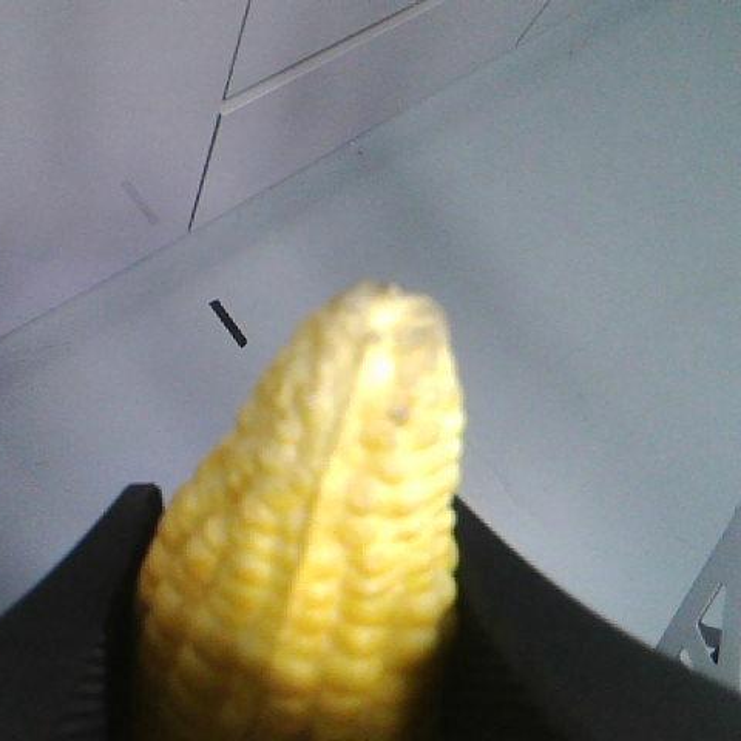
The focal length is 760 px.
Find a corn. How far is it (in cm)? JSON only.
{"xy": [298, 582], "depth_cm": 8.6}
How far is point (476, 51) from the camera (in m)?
1.39
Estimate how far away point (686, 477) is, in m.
1.42
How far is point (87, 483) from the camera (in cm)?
117.7
